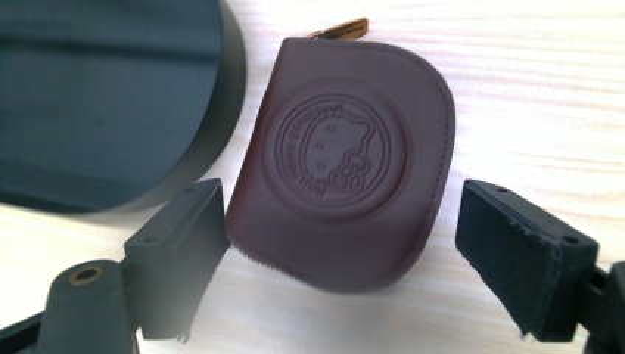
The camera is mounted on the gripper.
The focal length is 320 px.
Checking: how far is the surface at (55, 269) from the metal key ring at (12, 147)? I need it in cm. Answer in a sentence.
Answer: I don't see a metal key ring.
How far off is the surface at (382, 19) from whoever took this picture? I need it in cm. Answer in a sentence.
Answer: The range from the camera to the surface at (382, 19) is 16.1 cm.
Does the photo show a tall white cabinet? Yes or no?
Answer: no
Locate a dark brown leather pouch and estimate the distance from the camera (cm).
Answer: (339, 158), 13.2 cm
